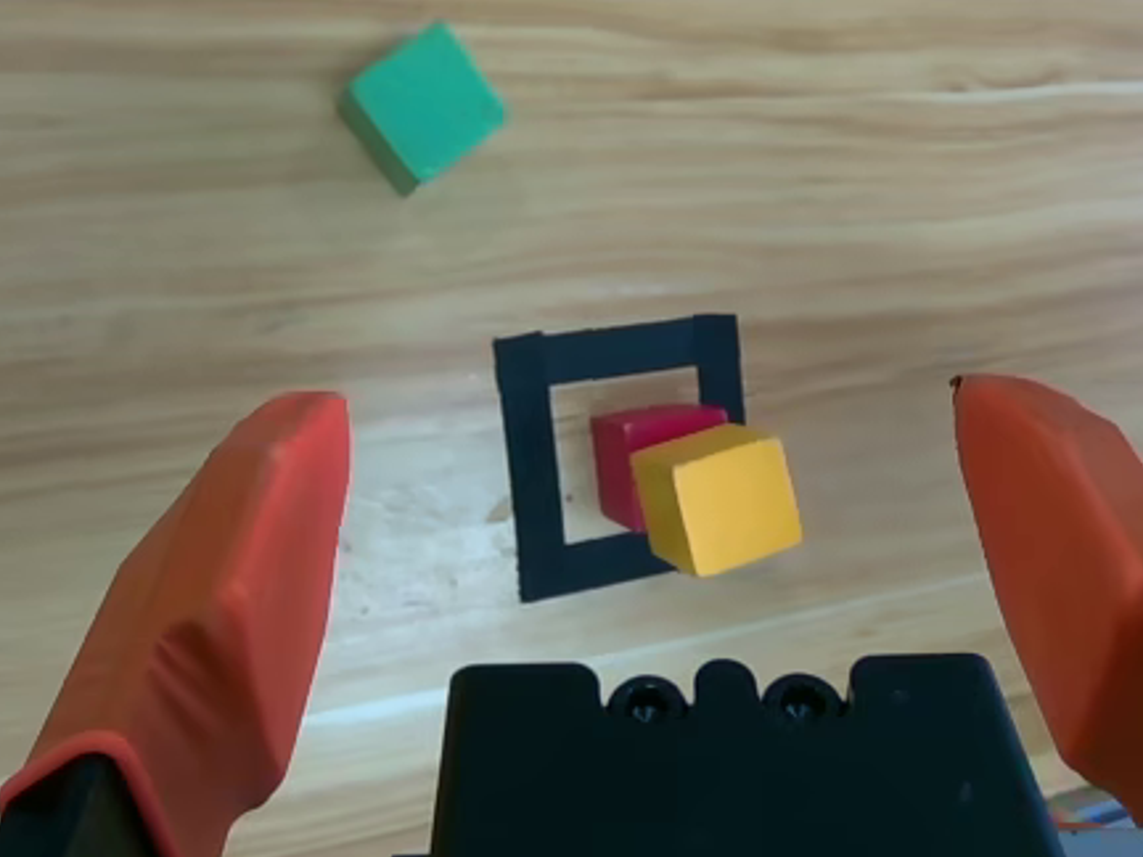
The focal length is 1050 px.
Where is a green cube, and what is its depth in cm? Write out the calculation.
Pixel: (419, 107)
Opposite edges: (368, 147), (474, 69)
Apparent size = √((474 − 368)² + (147 − 69)²) = 132 px
Physical size ≈ 4.5 cm
Depth = focal length × physical size ÷ apparent size = 1050 × 4.5 ÷ 132 = 35.8 cm
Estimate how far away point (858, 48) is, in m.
0.44
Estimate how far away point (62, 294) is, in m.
0.35
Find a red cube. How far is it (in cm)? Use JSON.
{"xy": [625, 435], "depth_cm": 37.8}
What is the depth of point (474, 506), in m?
0.40
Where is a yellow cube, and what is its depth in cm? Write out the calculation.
Pixel: (718, 501)
Opposite edges: (646, 517), (790, 481)
Apparent size = √((790 − 646)² + (517 − 481)²) = 148 px
Physical size ≈ 5.0 cm
Depth = focal length × physical size ÷ apparent size = 1050 × 5.0 ÷ 148 = 35.5 cm
